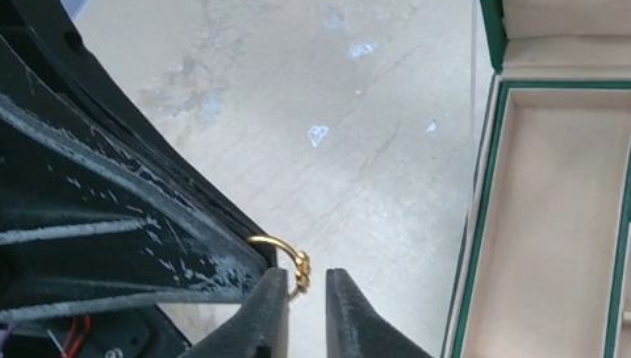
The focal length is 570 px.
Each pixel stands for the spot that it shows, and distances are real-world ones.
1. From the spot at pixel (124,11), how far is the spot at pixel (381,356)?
55.9 cm
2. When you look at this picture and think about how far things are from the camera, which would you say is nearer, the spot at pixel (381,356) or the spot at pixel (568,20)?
The spot at pixel (381,356)
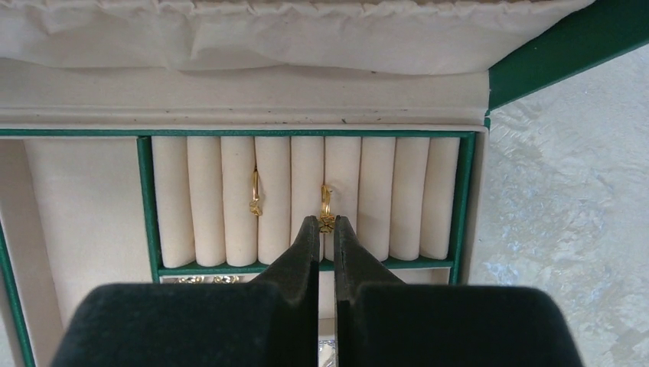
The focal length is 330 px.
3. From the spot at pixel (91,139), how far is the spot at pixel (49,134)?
1.8 cm
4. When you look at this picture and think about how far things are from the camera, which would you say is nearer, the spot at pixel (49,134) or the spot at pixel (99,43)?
The spot at pixel (99,43)
